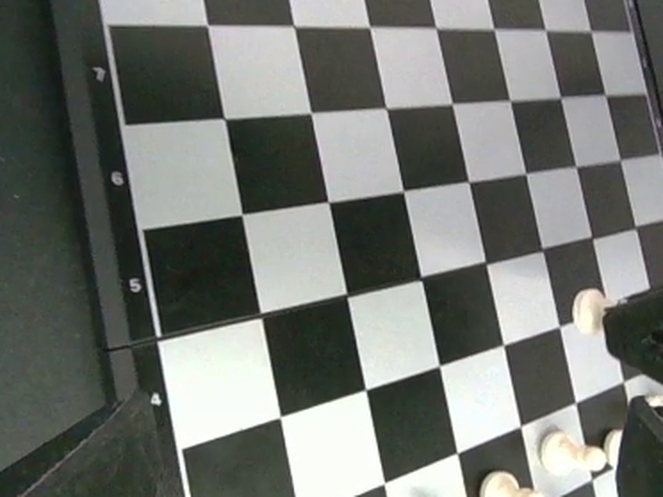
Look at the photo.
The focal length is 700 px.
Judging from the image, how far is pixel (x=617, y=8) from pixel (x=469, y=410)? In inches, please. Return JSON. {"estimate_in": 8.4}
What is the depth value of pixel (x=637, y=280)? In inches, please. Return JSON. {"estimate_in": 12.2}
How much farther from the camera is pixel (x=553, y=38) than pixel (x=362, y=127)? In inches, please. Return JSON. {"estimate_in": 2.1}
depth of pixel (x=617, y=8)
In inches, please. Return JSON. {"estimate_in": 12.9}
Between pixel (x=637, y=280) and pixel (x=553, y=38), how far is it? In inches, please. Return JSON. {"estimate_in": 4.6}
distance camera pixel (x=469, y=410)
In inches, please. Return JSON. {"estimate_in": 10.1}
Check which of pixel (x=410, y=157) and pixel (x=649, y=40) is farther from the camera. Return JSON. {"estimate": "pixel (x=649, y=40)"}
Could you work out the distance between pixel (x=410, y=157) and pixel (x=649, y=40)? In inches, please. Return JSON. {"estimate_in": 7.7}
